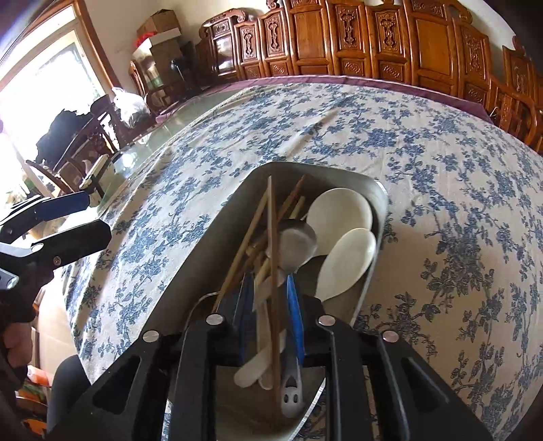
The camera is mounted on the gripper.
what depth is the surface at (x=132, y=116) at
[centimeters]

123.6

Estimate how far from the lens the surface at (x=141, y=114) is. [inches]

50.1

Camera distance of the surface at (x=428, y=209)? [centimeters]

17.4

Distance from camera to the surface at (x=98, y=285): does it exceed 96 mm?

yes

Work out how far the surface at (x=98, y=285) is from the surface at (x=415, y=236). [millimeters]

407

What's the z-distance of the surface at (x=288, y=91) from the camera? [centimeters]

47.6

